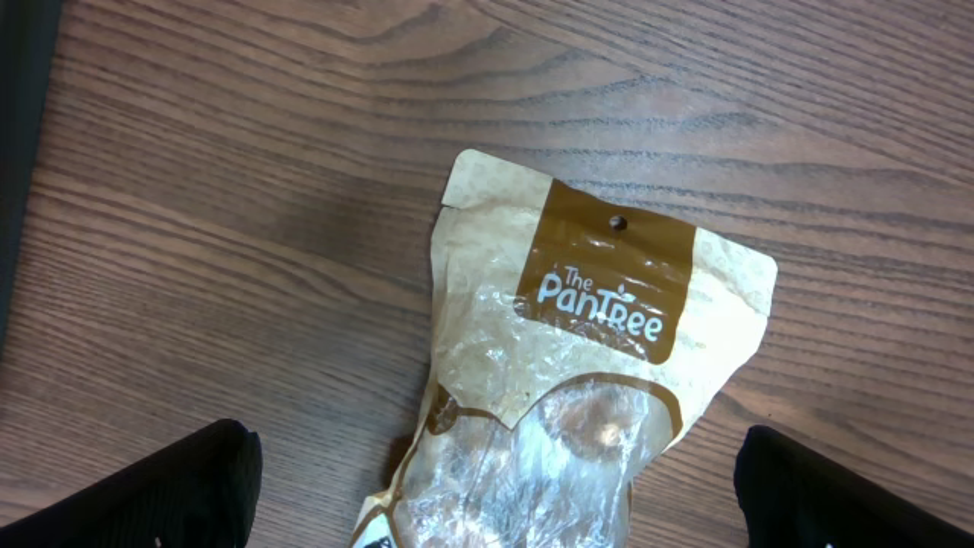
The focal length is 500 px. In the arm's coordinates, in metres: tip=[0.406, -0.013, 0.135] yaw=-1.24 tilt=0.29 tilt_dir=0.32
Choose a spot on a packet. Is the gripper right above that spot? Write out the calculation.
Packet: pixel (603, 303)
Where the gripper would land: (486, 310)
Gap right in the image ≈ 0.049 m
Gap up in the image ≈ 0.003 m
Image right, in the arm's axes = (cos(yaw), sin(yaw)) = (cos(-1.24), sin(-1.24)) = (0.325, -0.946)
Image up, in the arm's axes = (-sin(yaw), cos(yaw)) = (0.946, 0.325)
Move = gap right · image right + gap up · image up = 0.049 · (0.325, -0.946) + 0.003 · (0.946, 0.325) = (0.019, -0.045) m
Target = tip + move = (0.406, -0.013) + (0.019, -0.045) = (0.425, -0.058) m
Length of the move = √(0.019² + (-0.045)²) = 0.049 m
Lined up (within 0.02 m)? 0.049 ≥ 0.02, so no
